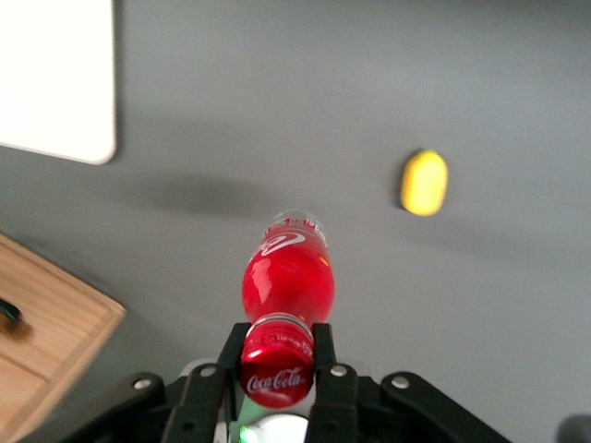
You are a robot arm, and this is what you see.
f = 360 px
The distance between the lens and the coke bottle is 16.7 cm.
The red cap measures 2.4 cm across.
